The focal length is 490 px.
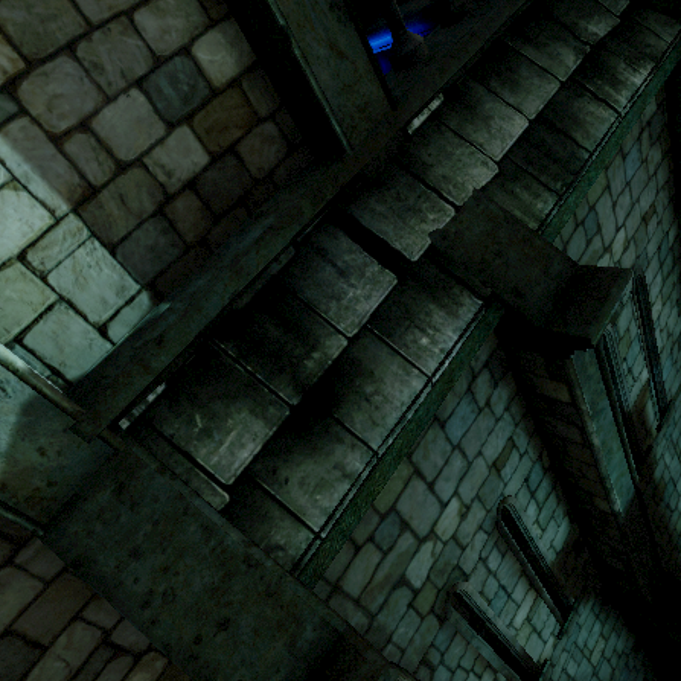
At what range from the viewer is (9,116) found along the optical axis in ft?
8.51

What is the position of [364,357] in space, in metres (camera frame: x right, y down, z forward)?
(0.16, 0.11, 3.37)

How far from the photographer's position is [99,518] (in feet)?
9.17

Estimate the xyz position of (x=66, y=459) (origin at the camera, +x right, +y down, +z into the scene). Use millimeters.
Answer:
(-1546, 666, 2743)

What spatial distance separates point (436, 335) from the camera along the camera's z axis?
3516 millimetres

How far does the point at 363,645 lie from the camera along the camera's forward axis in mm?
2748

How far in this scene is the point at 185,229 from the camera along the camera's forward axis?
3.33 meters

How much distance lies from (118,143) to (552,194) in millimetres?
3352

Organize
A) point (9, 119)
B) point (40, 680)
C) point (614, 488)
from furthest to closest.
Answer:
point (614, 488) > point (40, 680) > point (9, 119)

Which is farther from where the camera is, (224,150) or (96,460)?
(224,150)

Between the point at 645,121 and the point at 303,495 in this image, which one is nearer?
the point at 303,495

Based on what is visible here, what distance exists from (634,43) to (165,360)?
5424mm

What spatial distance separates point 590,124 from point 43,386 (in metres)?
4.80

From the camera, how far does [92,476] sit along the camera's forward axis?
9.35 ft

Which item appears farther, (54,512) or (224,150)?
(224,150)

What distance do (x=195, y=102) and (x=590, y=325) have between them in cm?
312

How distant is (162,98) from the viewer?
3.08 meters

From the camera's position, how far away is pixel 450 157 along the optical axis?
3.99m

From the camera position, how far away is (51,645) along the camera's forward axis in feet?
10.9

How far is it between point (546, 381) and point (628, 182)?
9.20ft

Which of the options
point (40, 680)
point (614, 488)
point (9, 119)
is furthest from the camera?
point (614, 488)

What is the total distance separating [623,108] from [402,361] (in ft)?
11.9

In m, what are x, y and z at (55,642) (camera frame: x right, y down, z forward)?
(-1.93, 2.03, 3.34)
